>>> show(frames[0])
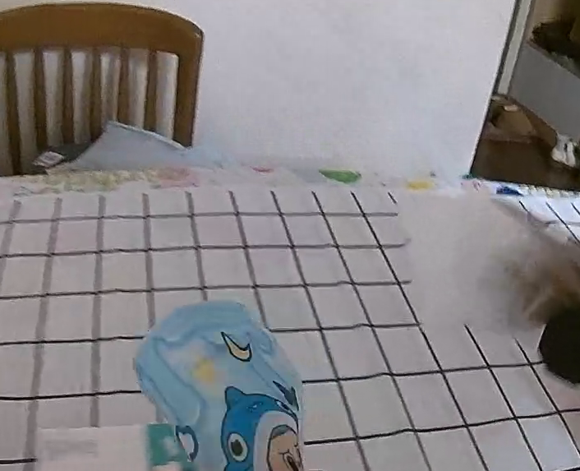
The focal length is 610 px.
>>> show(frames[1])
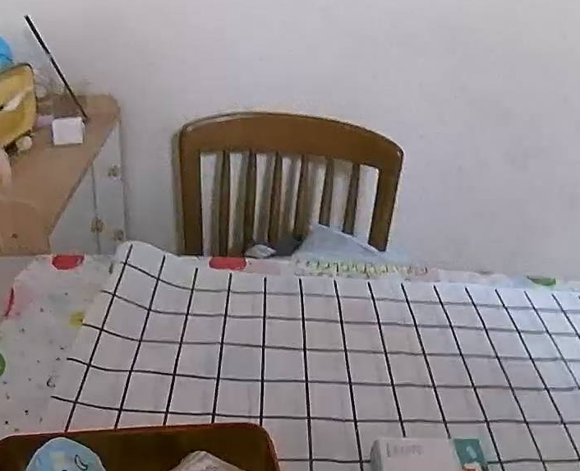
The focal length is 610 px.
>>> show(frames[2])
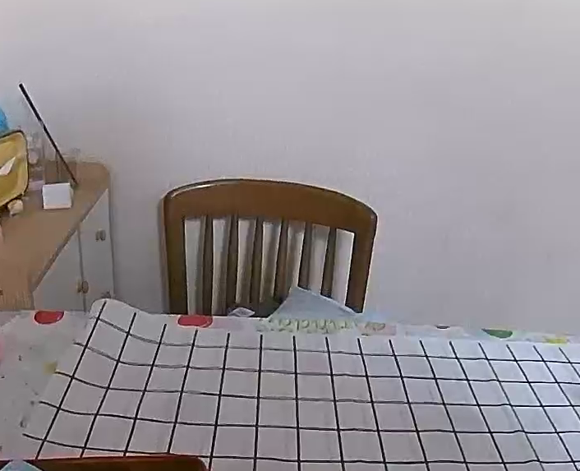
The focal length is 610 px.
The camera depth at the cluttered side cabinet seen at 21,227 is 98.7 cm.
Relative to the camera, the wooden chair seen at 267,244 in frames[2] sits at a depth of 136.0 cm.
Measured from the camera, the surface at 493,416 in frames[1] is 49.5 cm away.
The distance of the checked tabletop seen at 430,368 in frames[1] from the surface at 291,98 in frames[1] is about 85.7 cm.
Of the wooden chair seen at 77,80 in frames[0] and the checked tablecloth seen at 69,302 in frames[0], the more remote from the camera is the wooden chair.
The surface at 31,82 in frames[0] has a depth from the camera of 105.9 cm.
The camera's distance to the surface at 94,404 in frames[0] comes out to 34.4 cm.
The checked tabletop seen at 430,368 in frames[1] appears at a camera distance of 55.3 cm.
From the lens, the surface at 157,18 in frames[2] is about 123.9 cm away.
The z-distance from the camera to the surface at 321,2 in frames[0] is 118.6 cm.
